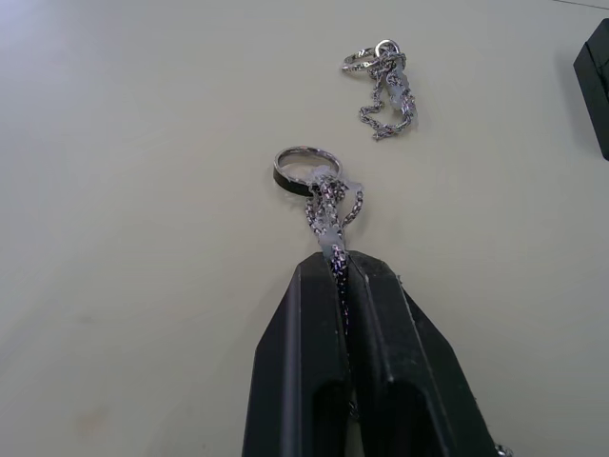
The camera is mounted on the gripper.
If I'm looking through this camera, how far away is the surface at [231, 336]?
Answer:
Depth: 9.4 cm.
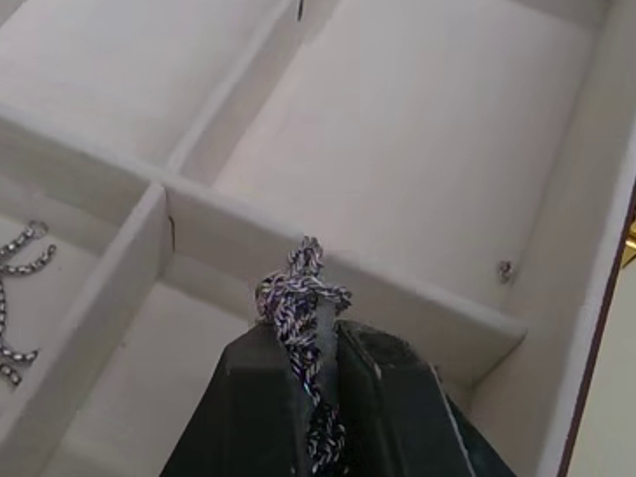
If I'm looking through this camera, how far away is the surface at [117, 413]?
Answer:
Depth: 14.1 cm.
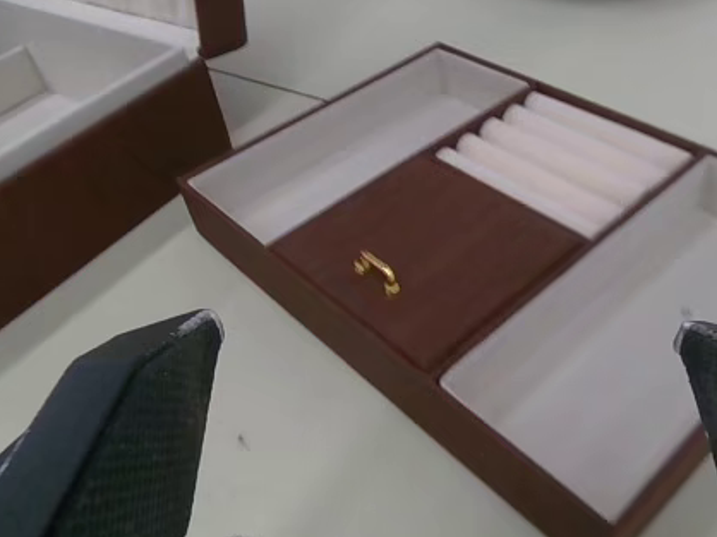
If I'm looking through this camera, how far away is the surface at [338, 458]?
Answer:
Depth: 20.7 cm.
